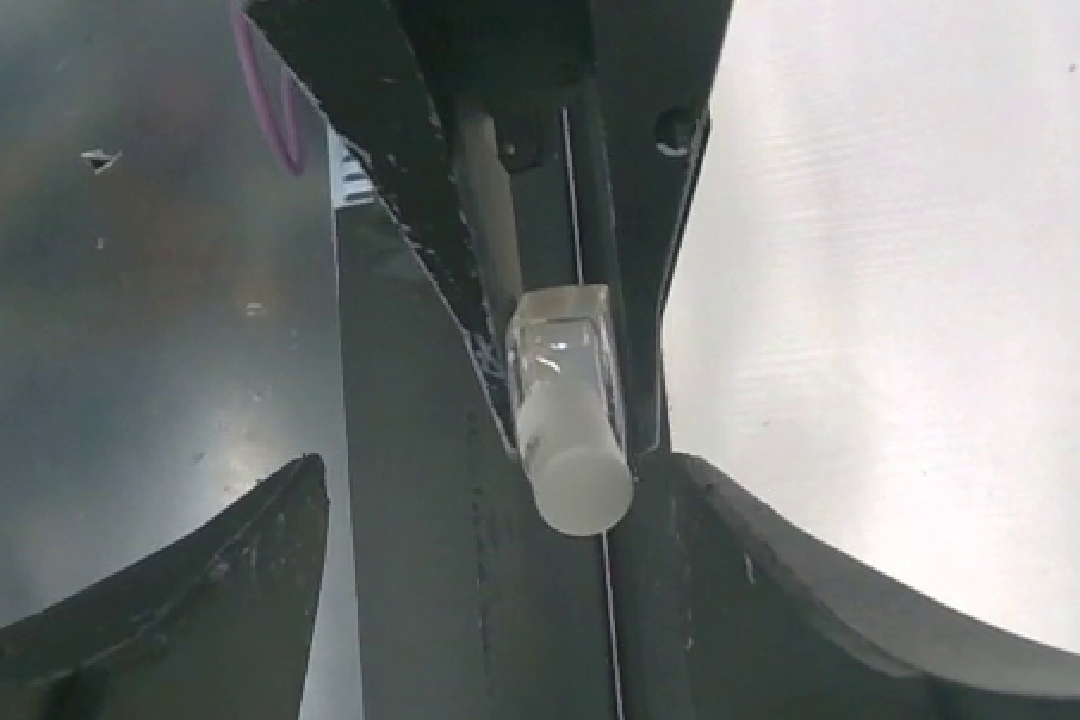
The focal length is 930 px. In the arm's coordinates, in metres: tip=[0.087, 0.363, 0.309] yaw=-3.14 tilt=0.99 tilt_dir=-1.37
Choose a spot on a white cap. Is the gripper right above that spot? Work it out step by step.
White cap: at (573, 454)
Where the gripper would land: (685, 457)
Error right in the image ≈ 0.014 m, after correcting for the viewing angle (in raw pixels, the point is left of the landing spot)
Error up in the image ≈ 0.004 m
Image right, in the arm's axes = (cos(yaw), sin(yaw)) = (cos(-3.14), sin(-3.14)) = (-1.000, -0.002)
Image up, in the arm's axes = (-sin(yaw), cos(yaw)) = (0.002, -1.000)
Move = error right · image right + error up · image up = 0.014 · (-1.000, -0.002) + 0.004 · (0.002, -1.000) = (-0.014, -0.004) m
Target = tip + move = (0.087, 0.363) + (-0.014, -0.004) = (0.073, 0.359) m
Distance to move = √((-0.014)² + (-0.004)²) = 0.015 m
Lined up (within 0.02 m)? 0.015 < 0.02, so yes
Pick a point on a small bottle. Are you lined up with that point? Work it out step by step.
Small bottle: at (561, 358)
Where the gripper would land: (685, 457)
Error right in the image ≈ 0.005 m, after correcting for the viewing angle (in raw pixels, the point is left of the landing spot)
Error up in the image ≈ 0.021 m
Image right, in the arm's axes = (cos(yaw), sin(yaw)) = (cos(-3.14), sin(-3.14)) = (-1.000, -0.002)
Image up, in the arm's axes = (-sin(yaw), cos(yaw)) = (0.002, -1.000)
Move = error right · image right + error up · image up = 0.005 · (-1.000, -0.002) + 0.021 · (0.002, -1.000) = (-0.005, -0.021) m
Target = tip + move = (0.087, 0.363) + (-0.005, -0.021) = (0.082, 0.342) m
Distance to move = √((-0.005)² + (-0.021)²) = 0.022 m
Lined up (within 0.02 m)? 0.022 ≥ 0.02, so no
